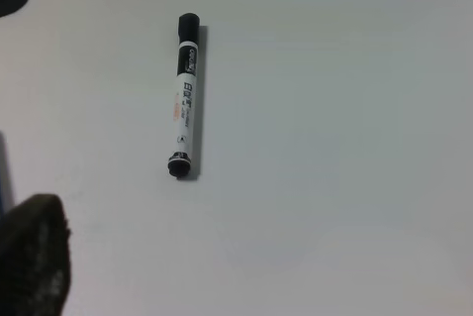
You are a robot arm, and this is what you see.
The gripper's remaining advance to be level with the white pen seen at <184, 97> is 29.5 centimetres.
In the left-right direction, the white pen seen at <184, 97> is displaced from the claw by 6.8 centimetres to the left.
